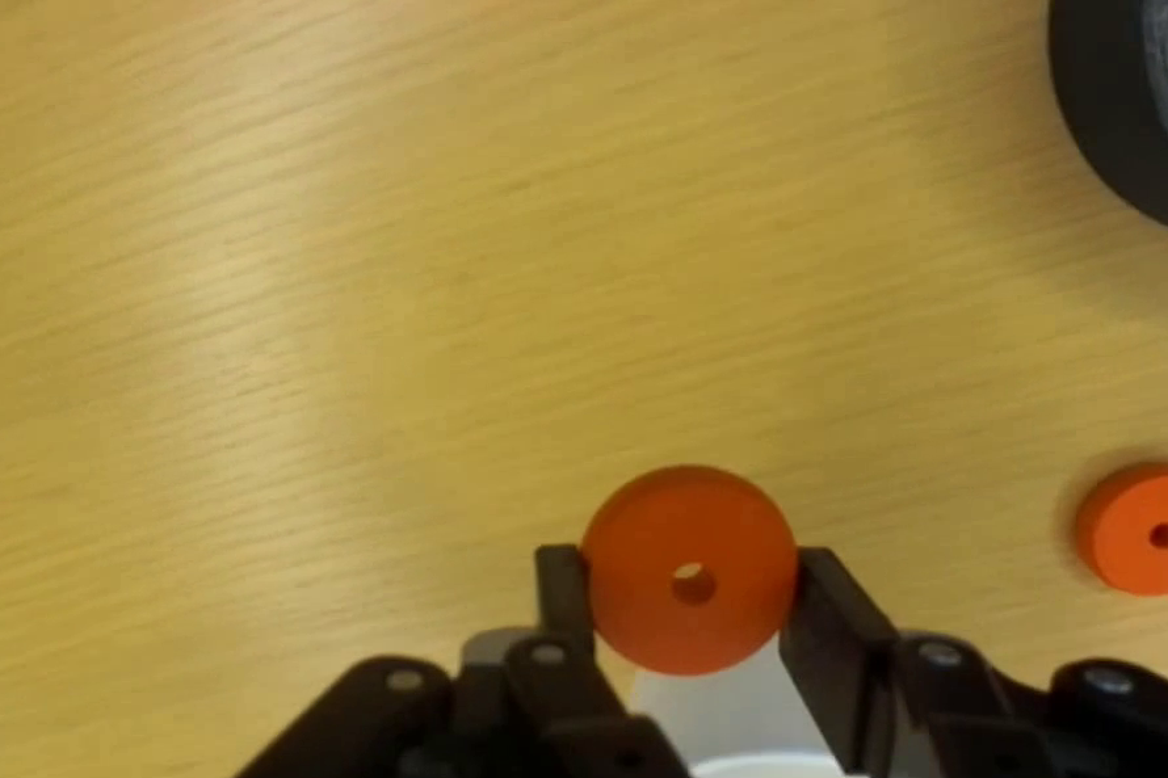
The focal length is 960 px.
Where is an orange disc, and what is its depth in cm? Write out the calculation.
Location: (687, 549)
Endpoints: (677, 467), (707, 672)
Span in pixels = sqrt((707 - 677)^2 + (672 - 467)^2) = 207 px
Physical span: about 3.6 cm
Distance = focal length * physical span / span in pixels = 960 * 3.6 / 207 = 16.7 cm
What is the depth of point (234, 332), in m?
0.286
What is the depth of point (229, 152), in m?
0.269
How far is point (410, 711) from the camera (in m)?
0.111
